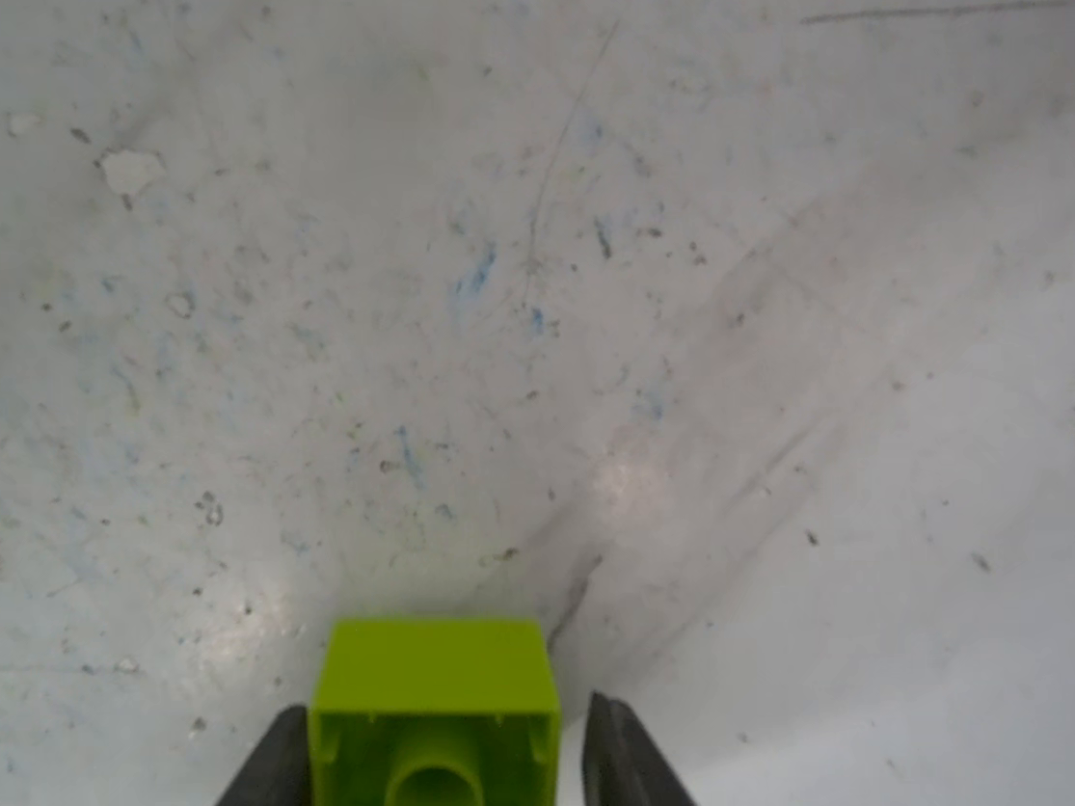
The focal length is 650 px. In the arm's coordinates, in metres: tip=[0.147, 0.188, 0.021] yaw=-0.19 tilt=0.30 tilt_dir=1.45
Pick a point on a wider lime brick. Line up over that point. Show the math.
Wider lime brick: pixel (437, 715)
Where the gripper would land: (458, 738)
Error right in the image ≈ -0.002 m
Error up in the image ≈ 0.012 m
Image right, in the arm's axes = (cos(yaw), sin(yaw)) = (cos(-0.19), sin(-0.19)) = (0.982, -0.189)
Image up, in the arm's axes = (-sin(yaw), cos(yaw)) = (0.189, 0.982)
Move = error right × image right + error up × image up = -0.002 × (0.982, -0.189) + 0.012 × (0.189, 0.982) = (0.000, 0.012) m
Target = tip + move = (0.147, 0.188) + (0.000, 0.012) = (0.147, 0.200) m
Length of the move = √(0.000² + 0.012²) = 0.012 m
Lined up to begin with (within 0.02 m)? 0.012 < 0.02, so yes
